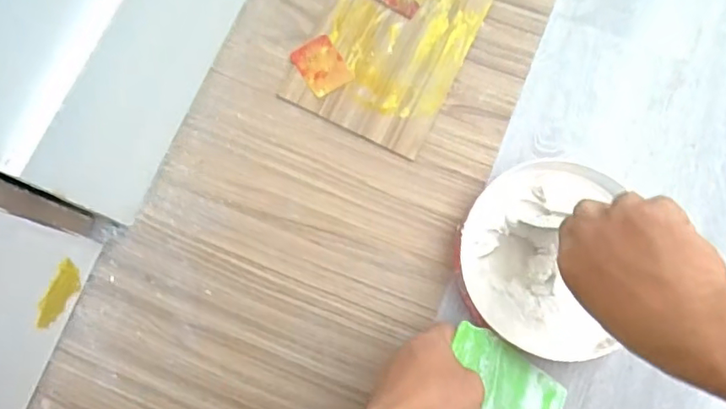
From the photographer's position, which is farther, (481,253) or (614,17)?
(614,17)

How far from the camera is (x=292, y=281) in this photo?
0.526 metres

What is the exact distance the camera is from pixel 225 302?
1.701 ft

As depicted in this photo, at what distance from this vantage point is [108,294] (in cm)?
51.3

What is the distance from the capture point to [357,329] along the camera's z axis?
516 millimetres

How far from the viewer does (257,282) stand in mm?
525

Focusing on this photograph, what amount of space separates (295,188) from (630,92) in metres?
0.351

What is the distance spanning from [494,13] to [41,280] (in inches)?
19.16

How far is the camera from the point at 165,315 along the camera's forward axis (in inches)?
20.15

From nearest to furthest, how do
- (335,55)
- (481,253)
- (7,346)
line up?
(7,346) < (481,253) < (335,55)

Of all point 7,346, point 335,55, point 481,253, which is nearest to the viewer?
point 7,346

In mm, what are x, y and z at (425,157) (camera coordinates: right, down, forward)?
(61, -46, 548)

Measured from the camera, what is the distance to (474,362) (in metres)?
0.457

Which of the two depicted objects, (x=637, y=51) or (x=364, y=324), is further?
(x=637, y=51)

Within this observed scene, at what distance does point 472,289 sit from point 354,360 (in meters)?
0.125

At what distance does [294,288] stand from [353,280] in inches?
2.20

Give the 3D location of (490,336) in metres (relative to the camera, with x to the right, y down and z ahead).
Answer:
(0.109, 0.113, 0.480)

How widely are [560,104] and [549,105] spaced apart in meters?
0.011

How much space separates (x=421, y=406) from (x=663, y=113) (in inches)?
16.04

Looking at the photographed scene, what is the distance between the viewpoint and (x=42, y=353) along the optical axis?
1.585ft

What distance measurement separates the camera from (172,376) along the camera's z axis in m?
0.501

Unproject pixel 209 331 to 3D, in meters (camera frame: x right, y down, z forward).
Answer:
(-0.140, 0.116, 0.512)

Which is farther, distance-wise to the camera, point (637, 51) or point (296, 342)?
point (637, 51)
